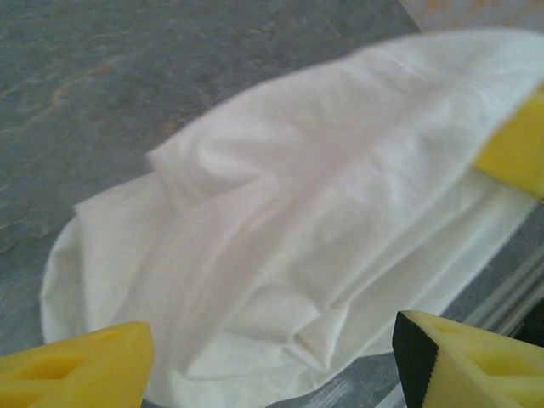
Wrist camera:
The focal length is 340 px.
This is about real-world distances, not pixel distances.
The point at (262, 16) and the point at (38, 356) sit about 53.1 cm from each other.
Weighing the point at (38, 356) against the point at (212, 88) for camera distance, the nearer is the point at (38, 356).
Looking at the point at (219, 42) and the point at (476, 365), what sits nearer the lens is the point at (476, 365).
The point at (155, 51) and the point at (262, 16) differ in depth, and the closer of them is the point at (155, 51).
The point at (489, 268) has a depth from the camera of 46.8 cm.
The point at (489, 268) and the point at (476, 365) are 49.3 cm apart.
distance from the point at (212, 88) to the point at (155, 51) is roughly 8.1 cm
